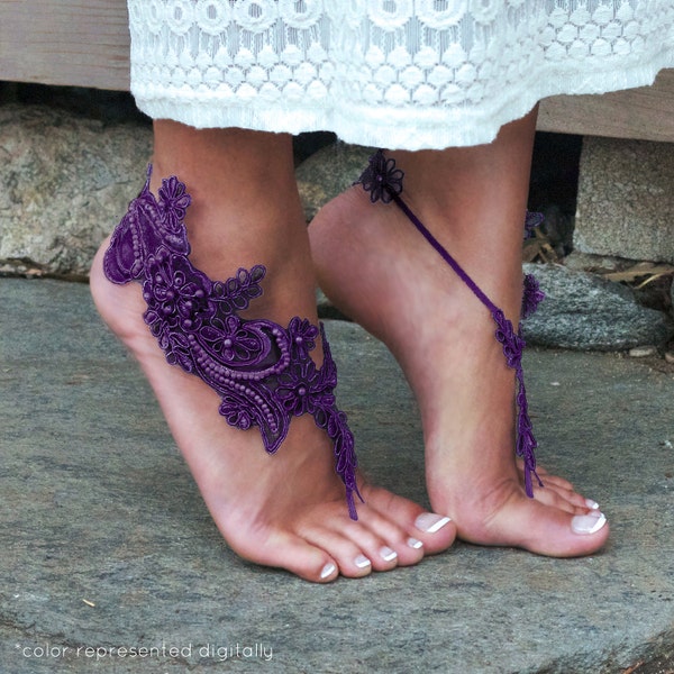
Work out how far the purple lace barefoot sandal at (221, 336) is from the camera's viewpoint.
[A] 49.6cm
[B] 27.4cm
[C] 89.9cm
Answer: [C]
